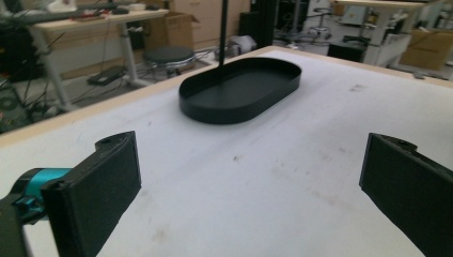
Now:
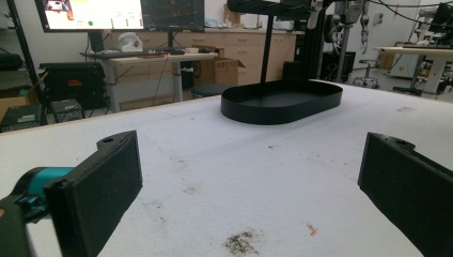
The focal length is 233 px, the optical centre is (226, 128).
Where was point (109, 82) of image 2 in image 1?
[41, 51]
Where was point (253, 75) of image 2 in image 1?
[209, 29]
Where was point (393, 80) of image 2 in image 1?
[344, 28]
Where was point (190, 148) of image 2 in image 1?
[153, 170]
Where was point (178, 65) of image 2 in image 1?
[124, 26]
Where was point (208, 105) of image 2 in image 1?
[166, 99]
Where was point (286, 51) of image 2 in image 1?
[242, 1]
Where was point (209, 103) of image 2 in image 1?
[167, 95]
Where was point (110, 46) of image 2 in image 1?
[32, 4]
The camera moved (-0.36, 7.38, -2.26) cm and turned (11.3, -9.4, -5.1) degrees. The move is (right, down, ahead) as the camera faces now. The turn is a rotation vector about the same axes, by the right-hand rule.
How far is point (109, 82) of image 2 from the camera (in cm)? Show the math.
Match in image 1: (41, 51)
Lens distortion: small
Without the rotation = (41, 51) rotated by (-11.3, 9.4, 5.1) degrees = (107, 92)
Parallax in y = 92 − 82 = 10 px
Pixels from centre = 92 − 128 = -36 px
Depth = (focal length × move down − pixels from centre × move ahead) ÷ parallax = (233 × 7.38 − (-36) × (-2.26)) ÷ 10 = (1719.54 − 81.36) ÷ 10 = 1638.18 ÷ 10 = 163.8 cm
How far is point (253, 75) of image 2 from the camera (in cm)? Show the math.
Match in image 1: (209, 29)
Lens distortion: small
Without the rotation = (209, 29) rotated by (-11.3, 9.4, 5.1) degrees = (254, 80)
Parallax in y = 80 − 75 = 5 px, too small to triangulate
Depth by eye ≈ 301.5 cm
